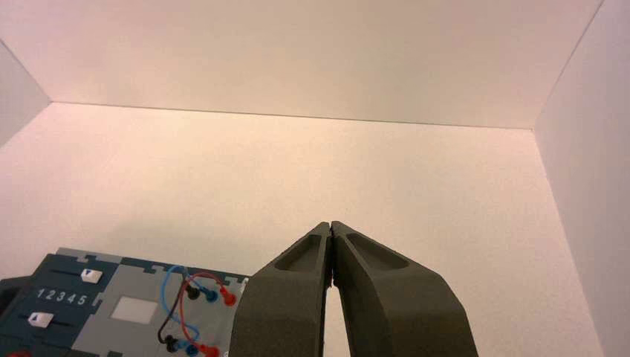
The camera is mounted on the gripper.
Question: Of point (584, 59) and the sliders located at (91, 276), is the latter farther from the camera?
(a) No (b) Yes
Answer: a

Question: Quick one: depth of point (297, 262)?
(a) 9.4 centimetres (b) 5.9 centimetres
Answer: a

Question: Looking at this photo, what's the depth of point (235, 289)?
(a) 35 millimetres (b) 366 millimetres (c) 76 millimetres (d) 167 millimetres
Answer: b

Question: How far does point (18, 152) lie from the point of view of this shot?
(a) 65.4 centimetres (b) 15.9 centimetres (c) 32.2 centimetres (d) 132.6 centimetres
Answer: a

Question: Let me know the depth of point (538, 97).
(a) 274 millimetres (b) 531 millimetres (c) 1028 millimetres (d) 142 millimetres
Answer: b

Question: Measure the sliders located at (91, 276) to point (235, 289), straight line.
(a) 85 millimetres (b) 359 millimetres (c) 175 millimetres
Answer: c

